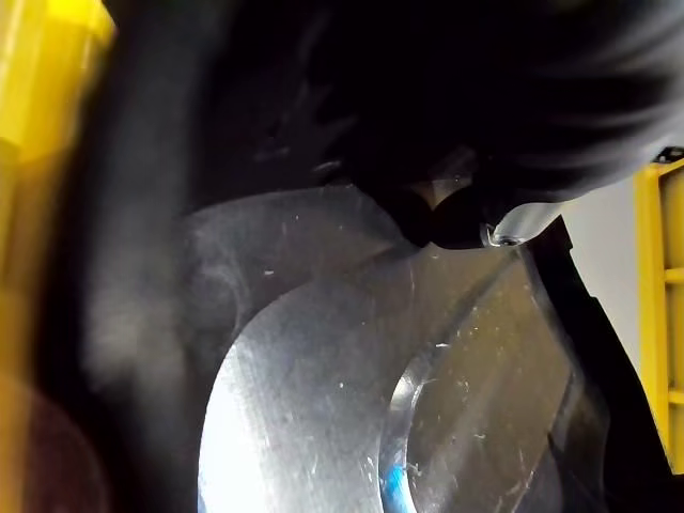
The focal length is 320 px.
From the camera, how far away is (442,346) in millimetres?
109

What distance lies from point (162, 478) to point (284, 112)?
0.274ft

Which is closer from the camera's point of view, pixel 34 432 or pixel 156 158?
pixel 34 432

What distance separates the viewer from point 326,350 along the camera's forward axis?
86 mm

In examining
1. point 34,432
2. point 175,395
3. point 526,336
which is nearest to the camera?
point 34,432

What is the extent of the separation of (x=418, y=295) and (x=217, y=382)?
0.207 ft

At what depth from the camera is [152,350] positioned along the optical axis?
0.097 m

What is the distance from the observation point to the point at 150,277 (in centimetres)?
10.9

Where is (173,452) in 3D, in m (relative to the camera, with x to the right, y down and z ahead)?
(-0.048, 0.050, 0.087)

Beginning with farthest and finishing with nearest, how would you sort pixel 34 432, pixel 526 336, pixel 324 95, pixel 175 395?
1. pixel 526 336
2. pixel 175 395
3. pixel 324 95
4. pixel 34 432

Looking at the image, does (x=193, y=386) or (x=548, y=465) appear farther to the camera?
(x=548, y=465)

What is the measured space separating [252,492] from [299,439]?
0.045 ft

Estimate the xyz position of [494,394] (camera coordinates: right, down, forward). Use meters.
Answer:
(0.050, 0.044, 0.111)

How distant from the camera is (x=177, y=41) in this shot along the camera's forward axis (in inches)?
2.02

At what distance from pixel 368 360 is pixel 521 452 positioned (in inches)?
2.63

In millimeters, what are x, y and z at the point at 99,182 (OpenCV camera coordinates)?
(-52, -18, 67)

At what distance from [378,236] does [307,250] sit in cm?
2.3

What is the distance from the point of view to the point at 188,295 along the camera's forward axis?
0.102 metres

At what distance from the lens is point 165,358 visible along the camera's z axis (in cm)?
9.5

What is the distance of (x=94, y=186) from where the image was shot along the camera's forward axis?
0.068 meters

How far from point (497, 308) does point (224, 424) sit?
0.101 m

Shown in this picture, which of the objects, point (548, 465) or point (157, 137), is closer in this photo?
point (157, 137)

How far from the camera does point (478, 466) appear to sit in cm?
10.1
